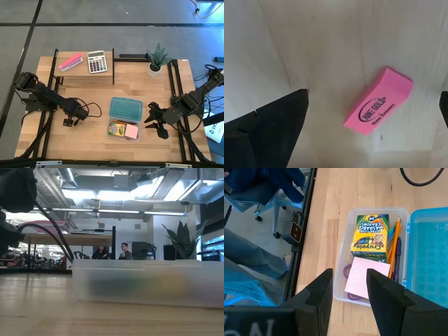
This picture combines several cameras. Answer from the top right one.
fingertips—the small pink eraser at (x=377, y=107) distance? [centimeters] 0.6
